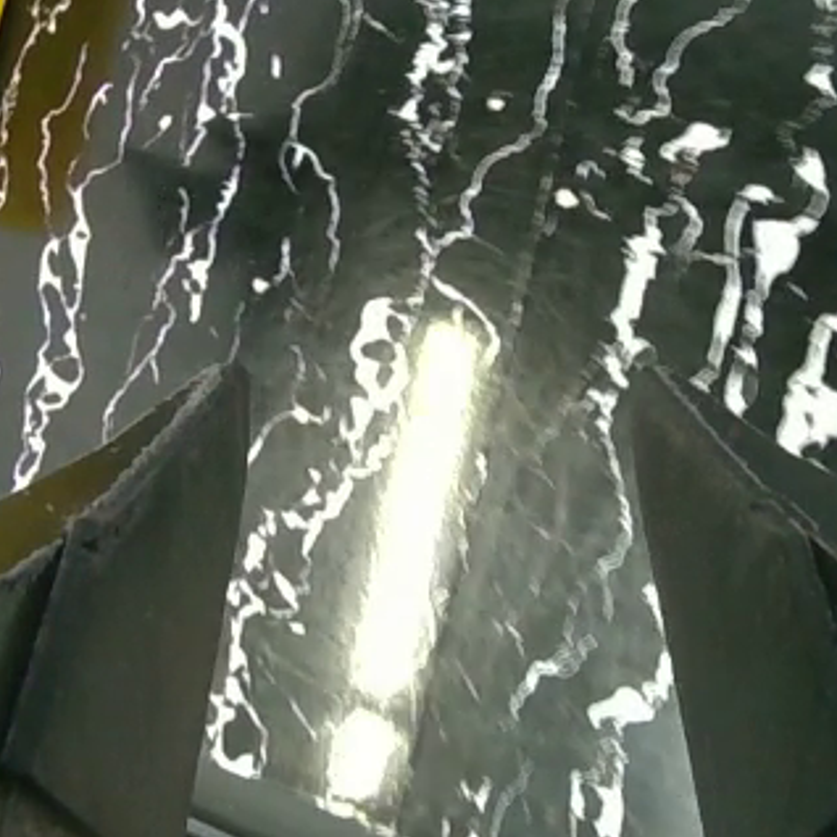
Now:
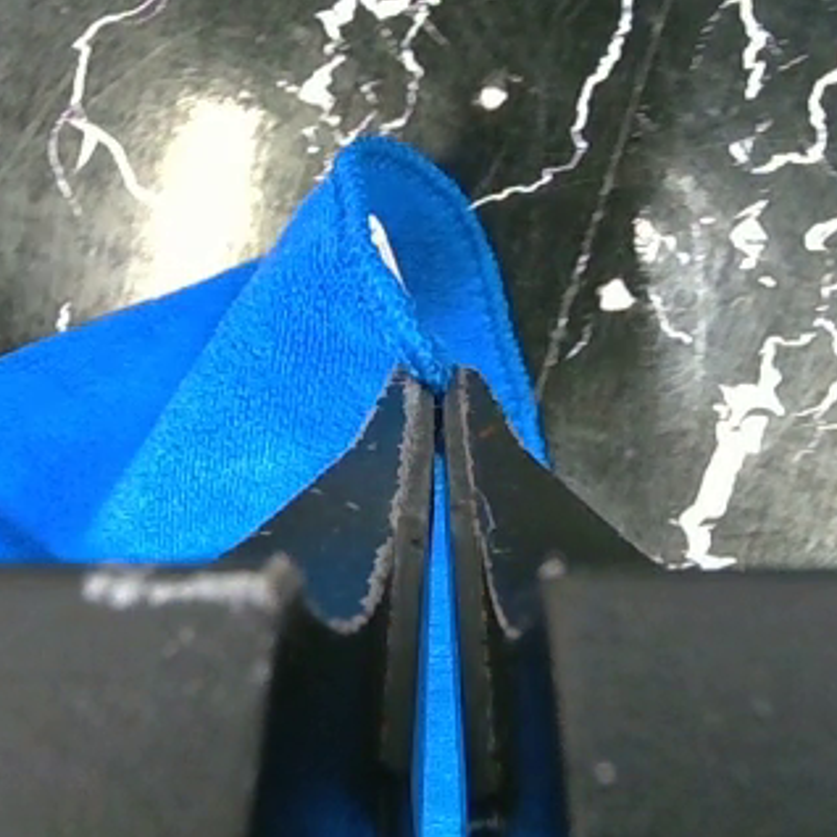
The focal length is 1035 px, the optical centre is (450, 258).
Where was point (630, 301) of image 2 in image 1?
[574, 200]
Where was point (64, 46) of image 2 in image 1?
[288, 108]
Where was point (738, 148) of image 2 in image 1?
[622, 112]
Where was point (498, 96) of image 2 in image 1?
[499, 103]
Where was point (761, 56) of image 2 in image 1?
[630, 64]
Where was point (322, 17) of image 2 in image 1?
[410, 77]
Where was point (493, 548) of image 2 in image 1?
on the gripper
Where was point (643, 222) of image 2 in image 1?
[577, 157]
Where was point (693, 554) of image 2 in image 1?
[623, 339]
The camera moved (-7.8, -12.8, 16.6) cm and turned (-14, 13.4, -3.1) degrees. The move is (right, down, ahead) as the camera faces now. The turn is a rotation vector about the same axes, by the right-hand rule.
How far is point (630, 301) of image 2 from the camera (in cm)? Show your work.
Same point in image 1: (574, 200)
Lens distortion: small
Without the rotation = (574, 200) rotated by (14, -13.4, 3.1) degrees = (340, -63)
Shift in y = -63 − 301 = -364 px
Pixels from centre = -63 − 258 = -321 px
Depth = (focal length × move down − pixels from centre × move ahead) / shift = (1035 × (-12.8) − (-321) × 16.6) / (-364) = (-13248 − (-5328.6)) / (-364) = -7919.4 / (-364) = 21.8 cm
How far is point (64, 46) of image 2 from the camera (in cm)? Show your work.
Same point in image 1: (288, 108)
Lens distortion: small
Without the rotation = (288, 108) rotated by (14, -13.4, 3.1) degrees = (19, -205)
Shift in y = -205 − 46 = -251 px
Pixels from centre = -205 − 258 = -463 px
Depth = (focal length × move down − pixels from centre × move ahead) / shift = (1035 × (-12.8) − (-463) × 16.6) / (-251) = (-13248 − (-7685.8)) / (-251) = -5562.2 / (-251) = 22.2 cm
